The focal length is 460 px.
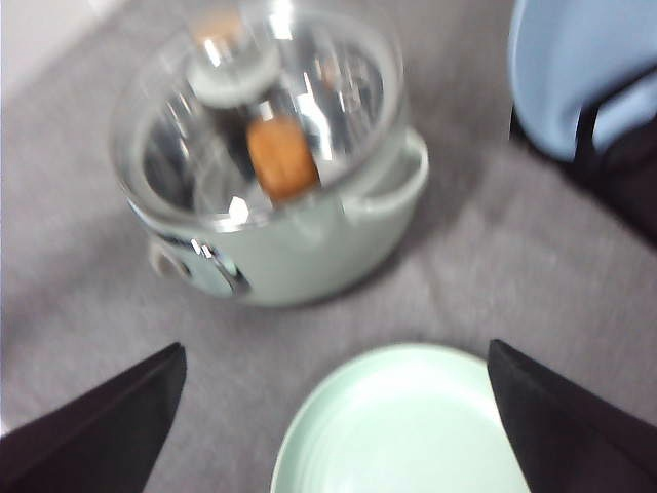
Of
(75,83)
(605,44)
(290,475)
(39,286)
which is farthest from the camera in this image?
(75,83)

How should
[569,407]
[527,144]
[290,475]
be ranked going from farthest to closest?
[527,144] → [290,475] → [569,407]

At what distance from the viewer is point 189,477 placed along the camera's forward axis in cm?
36.3

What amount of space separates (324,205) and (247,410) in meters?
0.187

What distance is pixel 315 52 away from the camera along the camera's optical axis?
407 mm

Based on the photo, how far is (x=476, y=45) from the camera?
21.82 inches

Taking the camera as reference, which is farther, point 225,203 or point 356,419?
point 225,203

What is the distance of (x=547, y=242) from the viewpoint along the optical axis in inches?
15.78

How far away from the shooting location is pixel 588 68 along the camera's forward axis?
1.316 ft

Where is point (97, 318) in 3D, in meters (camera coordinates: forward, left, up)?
(0.466, 0.240, -0.074)

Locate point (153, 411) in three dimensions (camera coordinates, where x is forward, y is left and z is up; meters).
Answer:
(0.104, 0.041, -0.037)

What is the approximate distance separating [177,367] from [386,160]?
241mm

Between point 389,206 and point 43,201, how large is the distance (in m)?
0.484

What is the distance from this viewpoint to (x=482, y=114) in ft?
1.624

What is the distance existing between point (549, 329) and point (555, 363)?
27 millimetres

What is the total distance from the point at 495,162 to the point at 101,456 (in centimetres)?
43.9

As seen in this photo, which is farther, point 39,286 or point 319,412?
point 39,286

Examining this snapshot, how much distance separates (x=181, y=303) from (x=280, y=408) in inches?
5.96

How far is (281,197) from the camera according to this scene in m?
0.389

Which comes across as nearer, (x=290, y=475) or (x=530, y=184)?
(x=290, y=475)

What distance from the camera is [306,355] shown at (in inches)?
15.51

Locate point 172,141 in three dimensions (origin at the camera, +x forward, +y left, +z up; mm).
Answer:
(403, 142, 90)

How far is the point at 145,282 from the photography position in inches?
18.76
